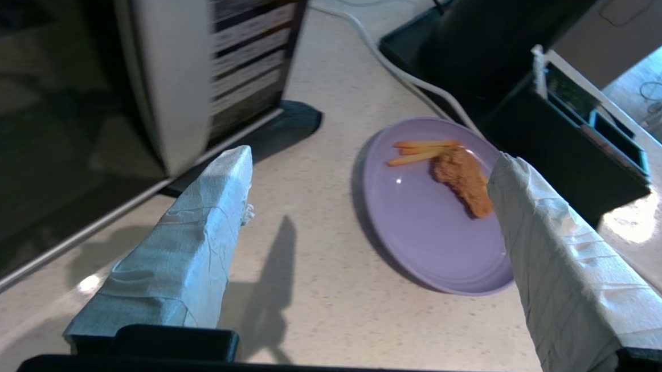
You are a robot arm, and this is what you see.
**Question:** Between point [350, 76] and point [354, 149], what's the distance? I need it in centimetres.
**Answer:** 11.0

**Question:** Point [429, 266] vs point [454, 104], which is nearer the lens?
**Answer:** point [429, 266]

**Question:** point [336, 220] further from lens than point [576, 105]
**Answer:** no

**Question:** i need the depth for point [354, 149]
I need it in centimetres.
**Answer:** 40.2

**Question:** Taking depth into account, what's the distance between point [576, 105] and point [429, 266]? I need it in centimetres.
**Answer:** 28.1

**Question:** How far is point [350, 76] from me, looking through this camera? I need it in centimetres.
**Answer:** 45.5

